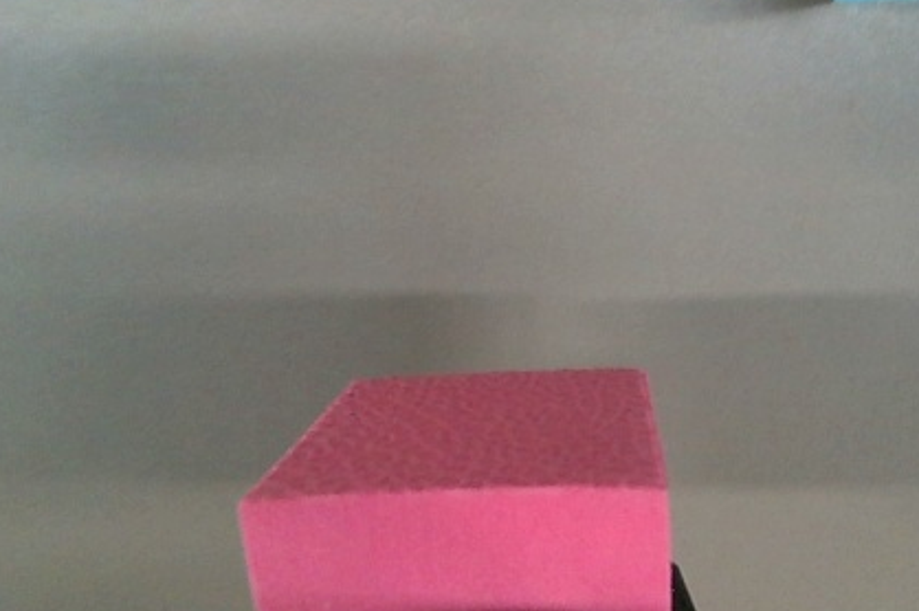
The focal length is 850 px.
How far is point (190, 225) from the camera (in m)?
0.249
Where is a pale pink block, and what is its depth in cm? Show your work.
Position in the image: (458, 541)
Edge pixels: (256, 601), (669, 588)
Size in the image = √((669 − 256)² + (601 − 588)²) = 413 px
Real size ≈ 5.5 cm
Distance = focal length × real size ÷ size in the image = 850 × 5.5 ÷ 413 = 11.3 cm
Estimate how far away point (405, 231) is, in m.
0.247
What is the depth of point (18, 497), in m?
0.279
